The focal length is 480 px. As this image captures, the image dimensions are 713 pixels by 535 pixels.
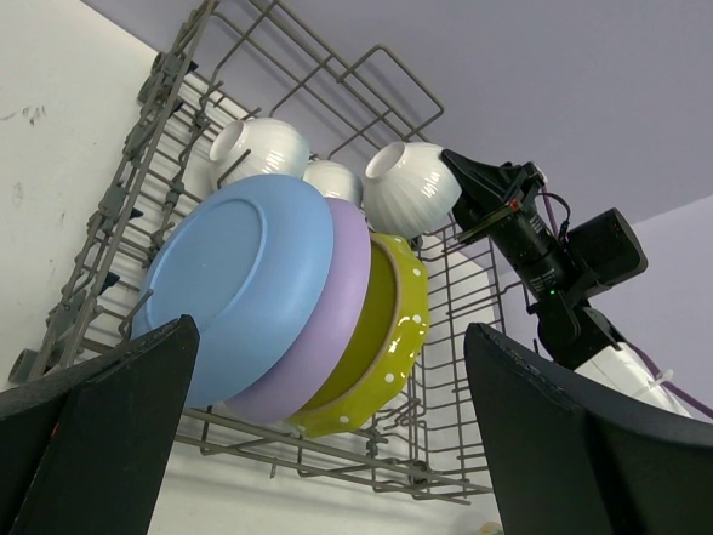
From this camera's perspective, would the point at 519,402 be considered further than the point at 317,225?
No

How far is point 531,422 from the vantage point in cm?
9.7

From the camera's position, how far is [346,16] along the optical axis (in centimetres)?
53.7

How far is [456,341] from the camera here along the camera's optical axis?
845 millimetres

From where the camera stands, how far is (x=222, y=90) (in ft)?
2.027

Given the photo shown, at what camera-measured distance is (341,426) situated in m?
0.364

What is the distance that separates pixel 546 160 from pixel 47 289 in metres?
0.686

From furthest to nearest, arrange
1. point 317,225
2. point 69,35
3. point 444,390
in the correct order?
1. point 444,390
2. point 69,35
3. point 317,225

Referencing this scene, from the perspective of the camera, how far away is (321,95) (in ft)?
2.048

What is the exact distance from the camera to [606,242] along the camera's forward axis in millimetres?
488

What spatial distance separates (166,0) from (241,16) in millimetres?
82

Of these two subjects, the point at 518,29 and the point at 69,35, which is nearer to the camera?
the point at 69,35

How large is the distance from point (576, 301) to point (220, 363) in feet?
1.249

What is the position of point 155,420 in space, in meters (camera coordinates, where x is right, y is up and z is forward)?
(-0.051, -0.039, 0.119)

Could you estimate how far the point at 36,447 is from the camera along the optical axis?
7.4 centimetres

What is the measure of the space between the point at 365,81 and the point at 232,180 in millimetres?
238

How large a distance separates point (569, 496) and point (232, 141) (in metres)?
0.476

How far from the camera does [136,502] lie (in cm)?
10.9

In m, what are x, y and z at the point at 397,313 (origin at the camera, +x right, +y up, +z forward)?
(0.031, -0.035, 0.362)

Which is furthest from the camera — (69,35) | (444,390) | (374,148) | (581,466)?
(444,390)

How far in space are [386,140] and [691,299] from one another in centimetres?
58.8

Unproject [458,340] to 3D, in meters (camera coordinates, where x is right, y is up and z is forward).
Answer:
(0.183, -0.131, 0.853)

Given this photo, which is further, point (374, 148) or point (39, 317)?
point (374, 148)
